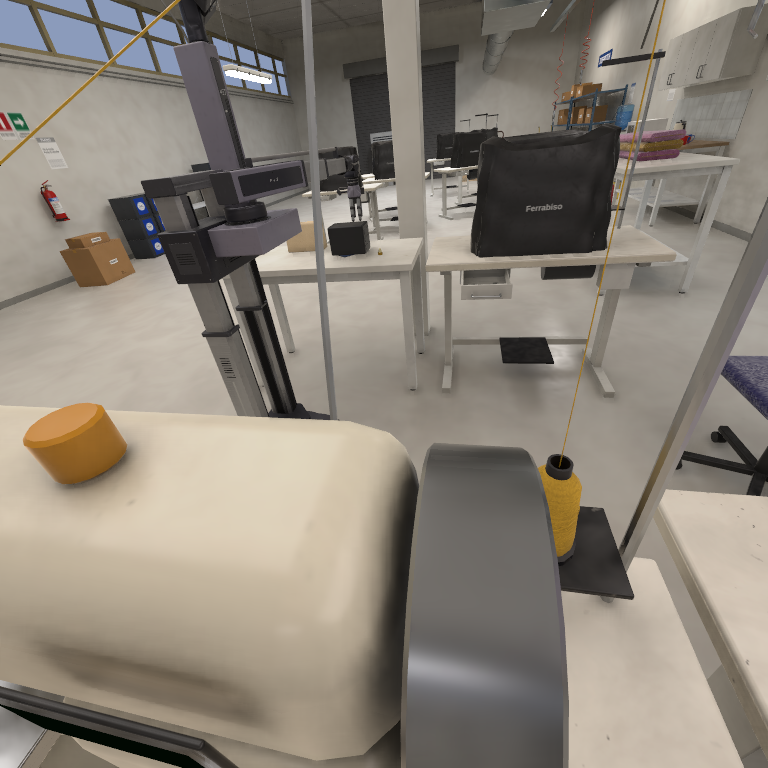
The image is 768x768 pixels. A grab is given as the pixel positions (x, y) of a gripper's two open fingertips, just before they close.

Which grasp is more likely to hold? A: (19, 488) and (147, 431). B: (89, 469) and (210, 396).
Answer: A

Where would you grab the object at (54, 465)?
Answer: [[8, 497], [151, 416]]

